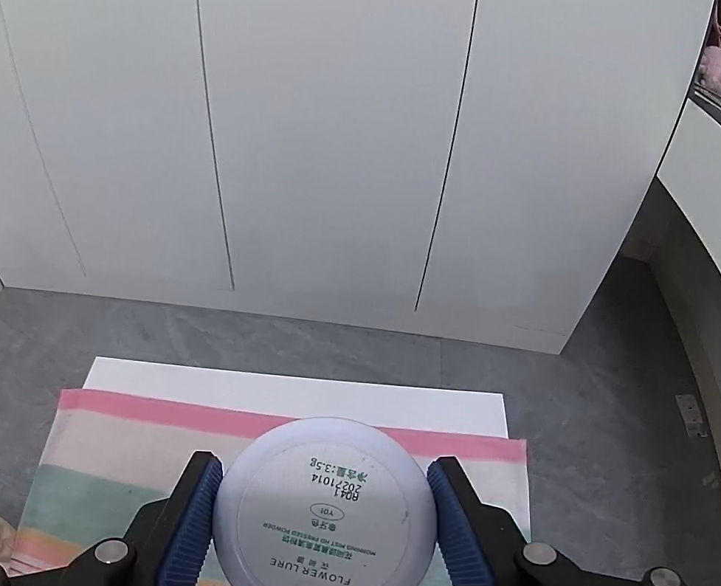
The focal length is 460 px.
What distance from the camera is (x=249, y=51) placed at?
72.0cm

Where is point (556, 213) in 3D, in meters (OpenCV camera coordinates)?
(0.416, -0.176, 0.896)

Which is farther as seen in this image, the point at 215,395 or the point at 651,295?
the point at 651,295

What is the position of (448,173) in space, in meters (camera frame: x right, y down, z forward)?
(0.174, -0.238, 0.866)

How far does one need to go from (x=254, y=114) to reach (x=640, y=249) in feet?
5.002

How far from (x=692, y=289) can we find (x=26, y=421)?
2.094 m

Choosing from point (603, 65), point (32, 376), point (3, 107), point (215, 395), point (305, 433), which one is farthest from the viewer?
point (32, 376)

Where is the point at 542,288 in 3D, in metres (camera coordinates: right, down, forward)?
(0.440, -0.019, 1.046)

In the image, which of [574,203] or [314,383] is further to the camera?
[574,203]

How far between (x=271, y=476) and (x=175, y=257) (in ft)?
3.551

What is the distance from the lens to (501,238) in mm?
960

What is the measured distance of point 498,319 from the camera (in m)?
1.135

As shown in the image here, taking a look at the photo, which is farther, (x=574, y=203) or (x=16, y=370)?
(x=16, y=370)

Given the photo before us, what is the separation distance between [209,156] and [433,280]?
57.4 centimetres

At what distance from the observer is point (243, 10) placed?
0.663 meters

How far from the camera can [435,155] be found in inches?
33.23

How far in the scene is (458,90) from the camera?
0.744m

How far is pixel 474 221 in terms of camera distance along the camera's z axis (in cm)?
94.1

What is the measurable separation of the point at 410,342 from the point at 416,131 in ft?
1.876

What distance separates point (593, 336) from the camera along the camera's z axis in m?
1.267

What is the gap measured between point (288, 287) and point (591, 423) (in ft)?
2.833

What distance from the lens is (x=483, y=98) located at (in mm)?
749

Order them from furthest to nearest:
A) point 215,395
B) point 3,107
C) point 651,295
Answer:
point 651,295 > point 3,107 > point 215,395
